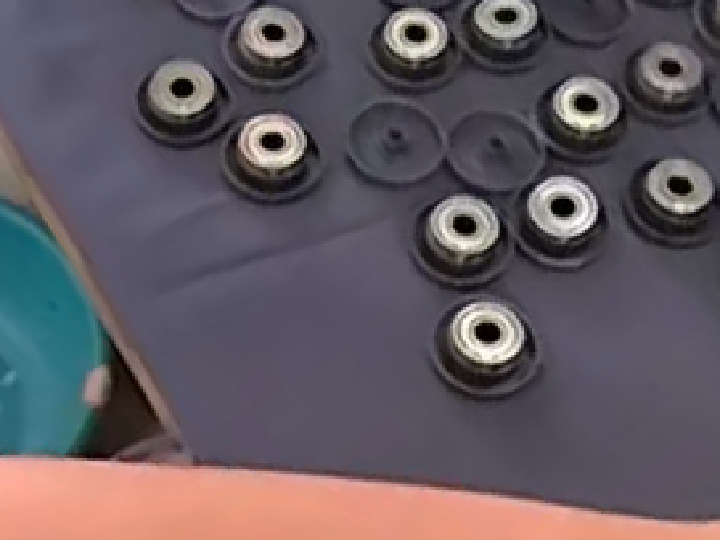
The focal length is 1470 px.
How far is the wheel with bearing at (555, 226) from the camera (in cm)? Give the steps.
Edges: (561, 174), (561, 267)
True size ≈ 3.1 cm
Apparent size = 267 − 174 = 93 px
Distance = focal length × true size / apparent size = 1470 × 3.1 / 93 = 49.0 cm
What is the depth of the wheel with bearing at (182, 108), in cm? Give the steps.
Edges: (135, 102), (229, 102)
True size ≈ 3.2 cm
Apparent size = 229 − 135 = 94 px
Distance = focal length × true size / apparent size = 1470 × 3.2 / 94 = 50.0 cm
